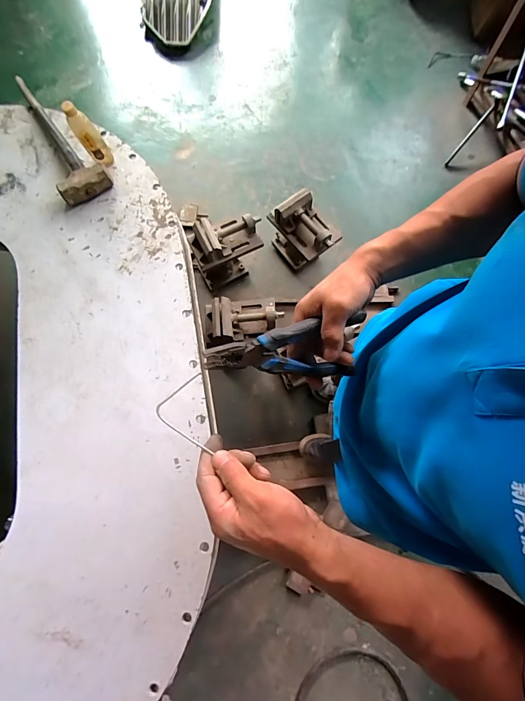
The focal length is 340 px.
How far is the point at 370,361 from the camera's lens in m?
0.44

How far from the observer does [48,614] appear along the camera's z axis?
78.9cm

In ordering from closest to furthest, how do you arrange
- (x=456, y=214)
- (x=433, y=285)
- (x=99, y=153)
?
1. (x=456, y=214)
2. (x=433, y=285)
3. (x=99, y=153)

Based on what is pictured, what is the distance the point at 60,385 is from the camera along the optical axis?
0.91 meters

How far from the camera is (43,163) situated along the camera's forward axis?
1.09 metres

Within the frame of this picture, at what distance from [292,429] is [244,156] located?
1.39 meters

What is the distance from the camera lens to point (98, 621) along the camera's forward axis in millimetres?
780

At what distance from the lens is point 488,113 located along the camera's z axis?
1.56 metres

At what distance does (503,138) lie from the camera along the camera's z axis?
154.1cm

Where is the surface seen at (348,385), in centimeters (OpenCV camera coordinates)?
(11.2, 4.5, 44.6)

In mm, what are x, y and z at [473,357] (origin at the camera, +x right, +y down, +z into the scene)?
(145, 5, 236)

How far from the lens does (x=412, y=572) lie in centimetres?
31.8

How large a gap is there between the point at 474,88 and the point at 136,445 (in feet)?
7.05

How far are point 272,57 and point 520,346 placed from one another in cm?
231.7

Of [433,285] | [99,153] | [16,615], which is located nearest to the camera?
[433,285]

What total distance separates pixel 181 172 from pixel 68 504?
157.0 cm

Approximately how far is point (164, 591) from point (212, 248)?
3.440ft

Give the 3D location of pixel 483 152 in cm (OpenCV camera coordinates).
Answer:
(104.9, -93.9, 163.6)

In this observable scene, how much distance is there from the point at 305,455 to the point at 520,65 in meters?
1.96

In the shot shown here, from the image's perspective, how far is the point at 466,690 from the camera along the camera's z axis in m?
0.28

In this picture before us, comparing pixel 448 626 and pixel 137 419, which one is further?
pixel 137 419

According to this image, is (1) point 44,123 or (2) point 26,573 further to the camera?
(1) point 44,123

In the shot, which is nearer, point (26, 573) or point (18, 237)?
point (26, 573)
